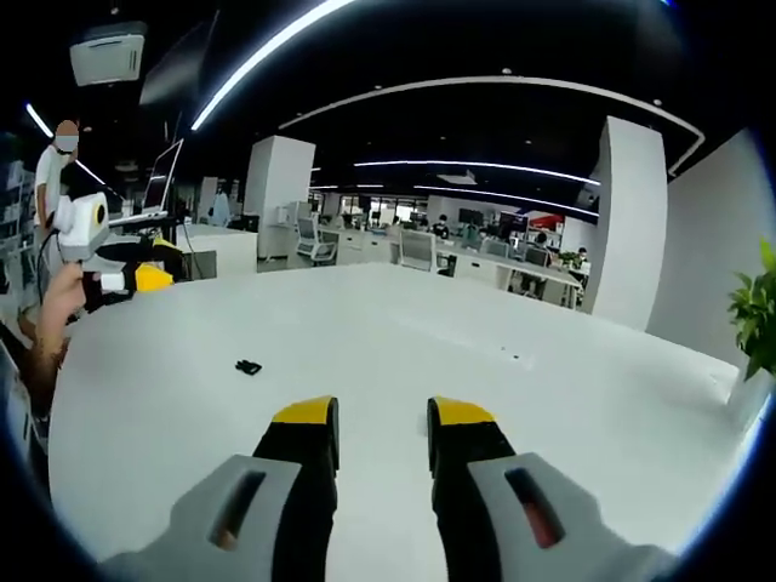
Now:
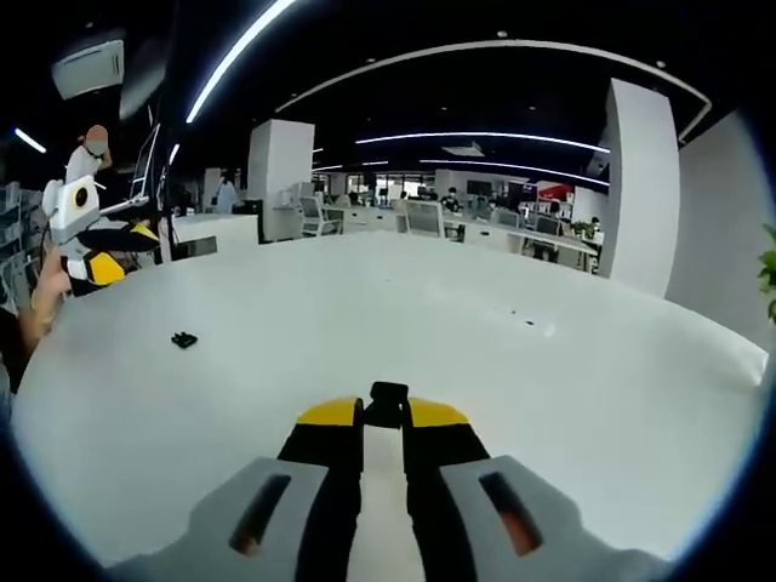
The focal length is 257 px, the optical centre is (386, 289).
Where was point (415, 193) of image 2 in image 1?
[407, 218]
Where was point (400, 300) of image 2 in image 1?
[415, 336]
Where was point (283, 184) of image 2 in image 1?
[280, 201]
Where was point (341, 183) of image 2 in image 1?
[334, 203]
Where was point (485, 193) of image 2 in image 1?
[476, 222]
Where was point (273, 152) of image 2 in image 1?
[273, 168]
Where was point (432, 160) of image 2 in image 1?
[426, 186]
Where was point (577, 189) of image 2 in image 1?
[567, 219]
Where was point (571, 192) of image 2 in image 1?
[561, 222]
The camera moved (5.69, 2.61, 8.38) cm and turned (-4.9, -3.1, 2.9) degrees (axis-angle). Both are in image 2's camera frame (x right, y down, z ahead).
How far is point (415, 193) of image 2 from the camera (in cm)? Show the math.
Match in image 1: (407, 218)
Lens distortion: small
Corrected for the turn = (407, 218) rotated by (4.9, 3.1, -2.9) degrees = (418, 192)
Disparity in x = 418 − 415 = 3 px, too small to triangulate
Estimated depth ≈ 488.0 cm
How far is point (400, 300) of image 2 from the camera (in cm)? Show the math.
Match in image 1: (415, 336)
Lens distortion: small
Corrected for the turn = (415, 336) rotated by (4.9, 3.1, -2.9) degrees = (431, 312)
Disparity in x = 431 − 400 = 31 px
Pixels from centre = 431 − 386 = 45 px
Depth = (focal length × move right − pixels from centre × move ahead) ÷ disparity = (257 × 5.69 − 45 × 8.38) ÷ 31 = (1462.33 − 377.1) ÷ 31 = 1085.23 ÷ 31 = 35.0 cm
